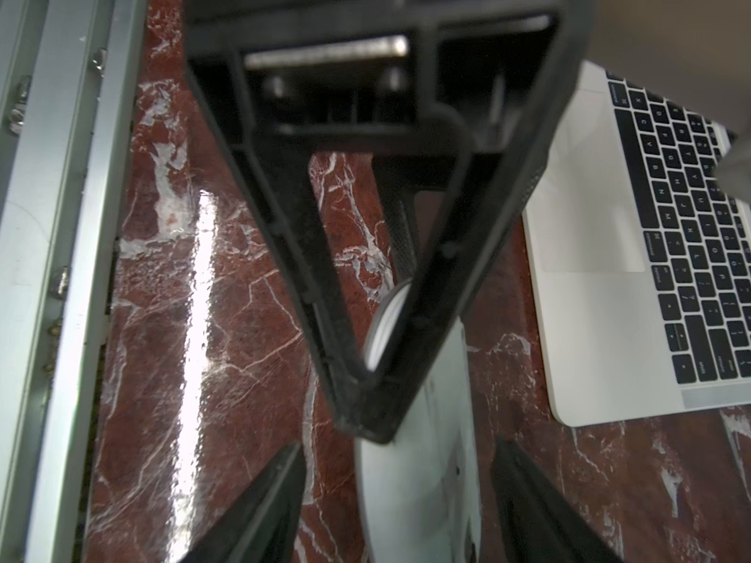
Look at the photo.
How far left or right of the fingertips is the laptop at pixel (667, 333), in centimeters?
17.8 centimeters right

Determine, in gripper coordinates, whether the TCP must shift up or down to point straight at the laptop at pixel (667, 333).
down

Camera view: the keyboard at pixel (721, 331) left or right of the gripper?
right

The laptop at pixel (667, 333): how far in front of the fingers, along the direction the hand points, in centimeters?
about 11.2 centimeters

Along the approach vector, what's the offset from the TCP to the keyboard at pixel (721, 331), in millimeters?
about 121 millimeters

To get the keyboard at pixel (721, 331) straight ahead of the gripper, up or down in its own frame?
down

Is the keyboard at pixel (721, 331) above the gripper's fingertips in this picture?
yes

